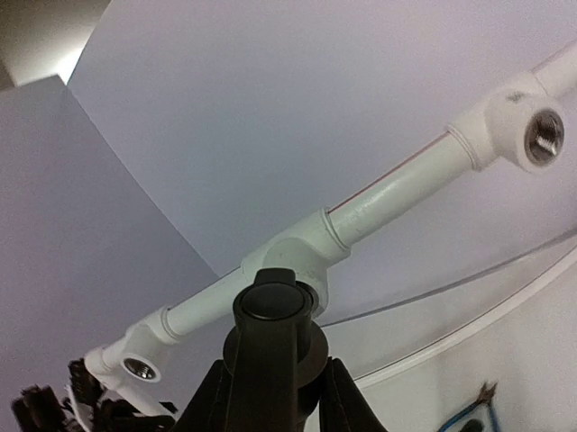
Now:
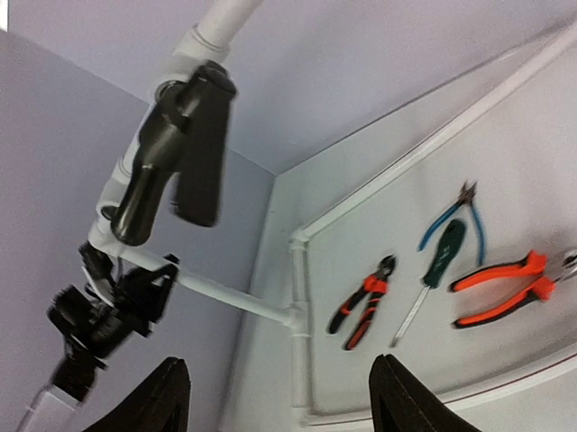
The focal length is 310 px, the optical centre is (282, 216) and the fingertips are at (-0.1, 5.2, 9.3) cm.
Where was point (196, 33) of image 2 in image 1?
[328, 223]
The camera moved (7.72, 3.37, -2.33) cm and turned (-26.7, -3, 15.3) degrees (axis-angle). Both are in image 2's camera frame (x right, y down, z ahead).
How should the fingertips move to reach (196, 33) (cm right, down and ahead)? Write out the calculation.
Match in image 1: (328, 223)
Lens distortion: too large to triangulate
Depth ≈ 16.8 cm
Right of the camera ≈ -5.5 cm
Down from the camera ≈ -11.6 cm
Offset = (right, down, depth) − fingertips = (-5.5, -11.6, 16.8) − (-0.1, 5.2, 9.3) = (-5.4, -16.8, 7.5) cm
Is that point where the fingertips would close? no
